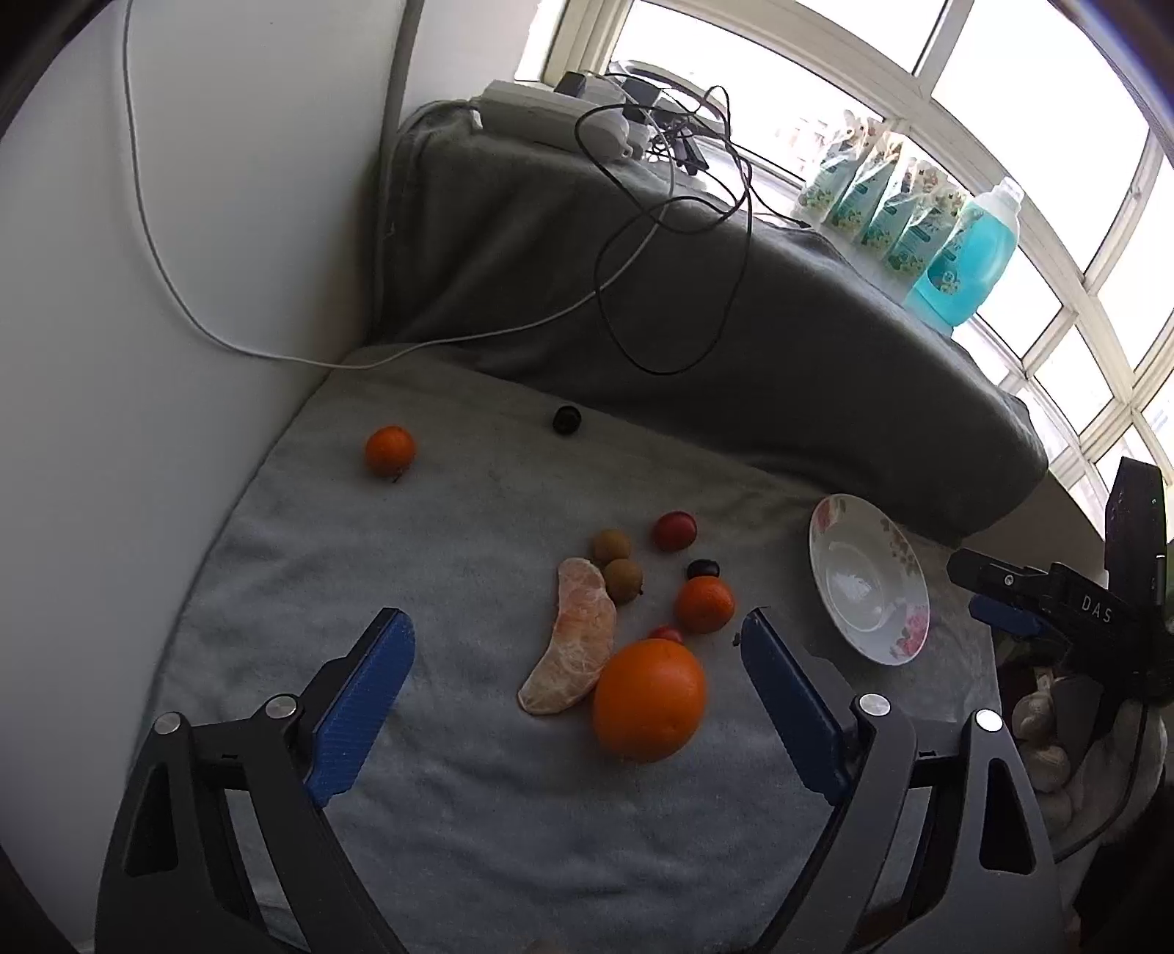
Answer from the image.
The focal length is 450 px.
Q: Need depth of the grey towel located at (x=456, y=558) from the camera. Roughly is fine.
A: 30 cm.
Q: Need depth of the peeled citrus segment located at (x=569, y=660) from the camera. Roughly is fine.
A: 26 cm.
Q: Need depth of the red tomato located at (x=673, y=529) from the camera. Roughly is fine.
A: 33 cm.
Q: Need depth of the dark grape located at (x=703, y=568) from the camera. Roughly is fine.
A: 33 cm.
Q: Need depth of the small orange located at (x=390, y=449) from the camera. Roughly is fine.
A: 30 cm.
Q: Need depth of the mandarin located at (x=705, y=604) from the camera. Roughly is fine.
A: 29 cm.
